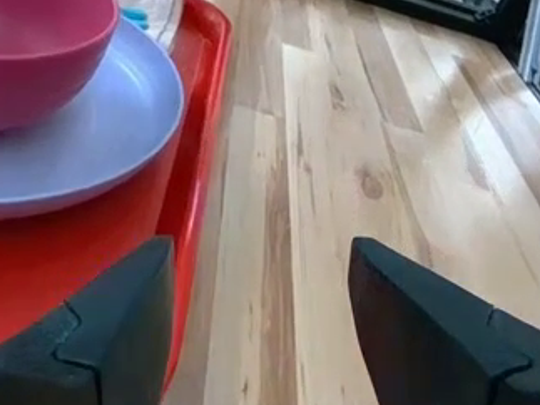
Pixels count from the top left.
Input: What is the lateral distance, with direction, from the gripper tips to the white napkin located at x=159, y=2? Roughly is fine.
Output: 7 cm left
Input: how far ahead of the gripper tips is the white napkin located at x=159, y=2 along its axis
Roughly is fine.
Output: about 43 cm
